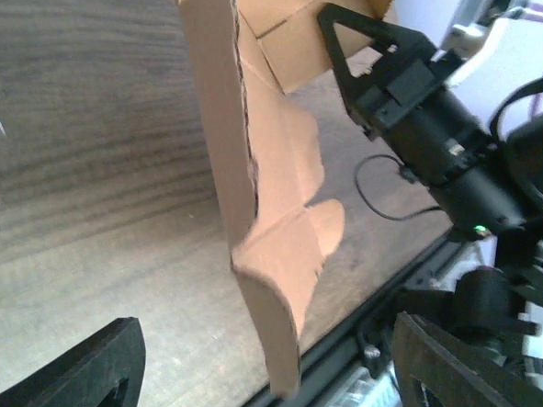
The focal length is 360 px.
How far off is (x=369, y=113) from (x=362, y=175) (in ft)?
0.805

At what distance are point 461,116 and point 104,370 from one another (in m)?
0.255

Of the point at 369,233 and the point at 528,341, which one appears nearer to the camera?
the point at 528,341

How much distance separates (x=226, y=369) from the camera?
30.0 cm

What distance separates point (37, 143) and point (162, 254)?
11.4cm

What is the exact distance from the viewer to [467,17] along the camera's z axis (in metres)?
0.237

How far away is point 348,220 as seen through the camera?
44.2cm

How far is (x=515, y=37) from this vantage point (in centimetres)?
56.4

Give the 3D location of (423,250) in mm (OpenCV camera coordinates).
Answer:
(233, 72, 555)

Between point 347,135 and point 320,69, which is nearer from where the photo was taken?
point 320,69

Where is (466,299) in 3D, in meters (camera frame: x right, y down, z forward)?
(0.207, 0.103, 0.382)

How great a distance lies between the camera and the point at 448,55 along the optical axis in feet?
0.746

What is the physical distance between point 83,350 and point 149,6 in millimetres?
315

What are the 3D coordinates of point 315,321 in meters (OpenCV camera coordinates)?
(0.046, 0.124, 0.379)

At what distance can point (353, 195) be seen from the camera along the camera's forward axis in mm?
456

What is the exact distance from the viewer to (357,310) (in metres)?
0.425

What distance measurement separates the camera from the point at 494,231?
0.813 ft

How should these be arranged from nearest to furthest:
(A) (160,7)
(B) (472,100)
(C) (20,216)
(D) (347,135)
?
(C) (20,216) → (A) (160,7) → (D) (347,135) → (B) (472,100)

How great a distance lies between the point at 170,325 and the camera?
0.275 metres

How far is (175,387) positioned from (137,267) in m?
0.096

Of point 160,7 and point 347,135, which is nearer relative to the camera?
point 160,7

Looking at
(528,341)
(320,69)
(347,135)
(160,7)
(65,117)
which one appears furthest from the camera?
(347,135)

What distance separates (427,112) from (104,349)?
0.240m
